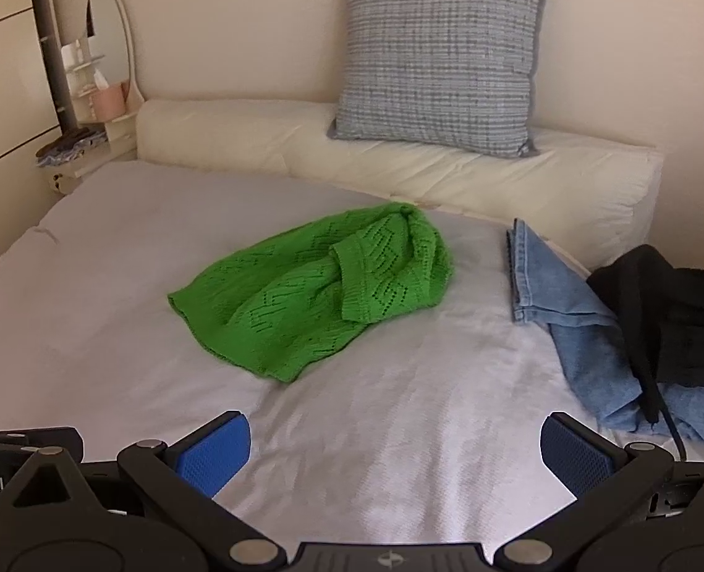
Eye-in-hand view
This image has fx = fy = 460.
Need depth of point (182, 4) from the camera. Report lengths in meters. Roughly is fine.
1.14
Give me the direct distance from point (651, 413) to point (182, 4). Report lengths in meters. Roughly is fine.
1.50
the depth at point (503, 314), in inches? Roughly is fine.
23
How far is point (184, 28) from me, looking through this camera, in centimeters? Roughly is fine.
119
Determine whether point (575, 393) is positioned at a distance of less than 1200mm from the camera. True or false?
True.
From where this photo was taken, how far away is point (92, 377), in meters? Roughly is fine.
0.57
